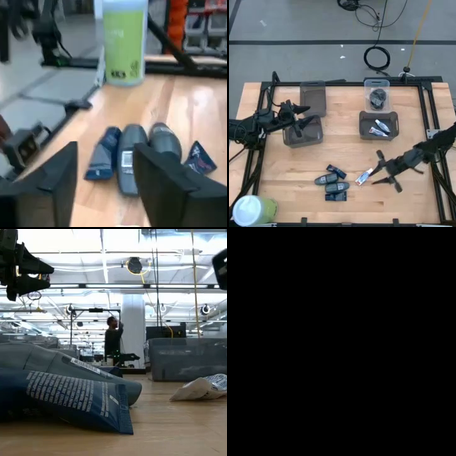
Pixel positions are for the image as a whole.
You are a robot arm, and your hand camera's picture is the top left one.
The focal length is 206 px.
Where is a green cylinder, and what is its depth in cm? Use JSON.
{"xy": [124, 39], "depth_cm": 47.7}
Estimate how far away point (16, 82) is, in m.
2.771
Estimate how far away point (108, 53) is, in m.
0.517
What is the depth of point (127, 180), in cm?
26.0
